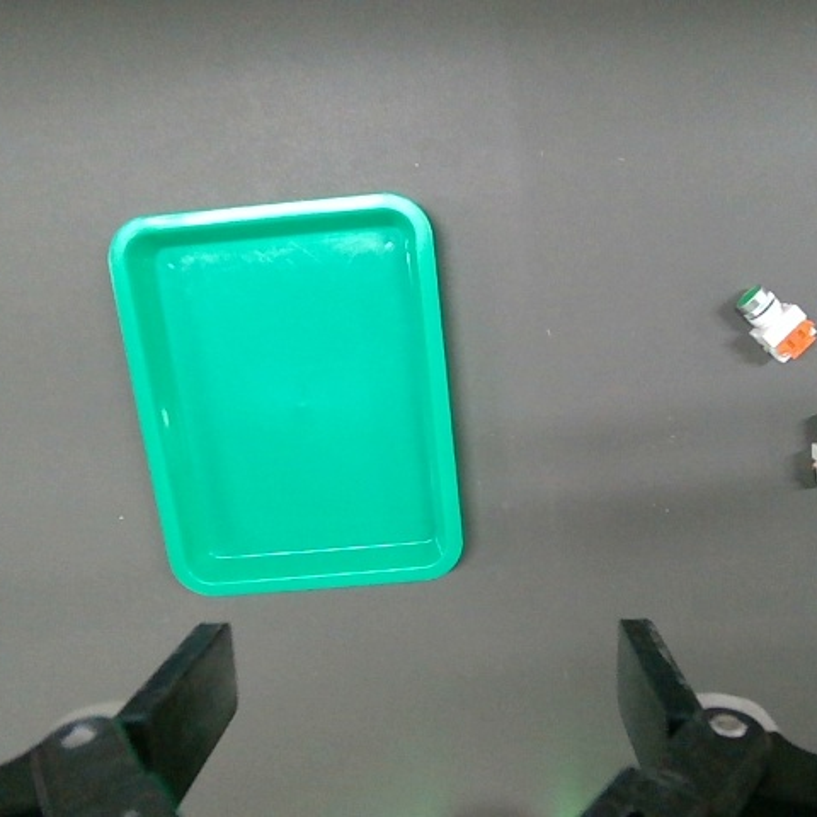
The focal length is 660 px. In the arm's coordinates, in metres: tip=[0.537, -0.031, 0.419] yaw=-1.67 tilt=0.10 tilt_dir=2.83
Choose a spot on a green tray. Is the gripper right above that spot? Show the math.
Green tray: at (286, 392)
Where the gripper would land: (468, 397)
Gap right in the image ≈ -0.159 m
Gap up in the image ≈ 0.007 m
Image right, in the arm's axes = (cos(yaw), sin(yaw)) = (cos(-1.67), sin(-1.67)) = (-0.099, -0.995)
Image up, in the arm's axes = (-sin(yaw), cos(yaw)) = (0.995, -0.099)
Move = gap right · image right + gap up · image up = -0.159 · (-0.099, -0.995) + 0.007 · (0.995, -0.099) = (0.023, 0.158) m
Goal = tip + move = (0.537, -0.031) + (0.023, 0.158) = (0.560, 0.127) m
Length of the move = √(0.023² + 0.158²) = 0.160 m
Lined up (within 0.02 m)? 0.160 ≥ 0.02, so no
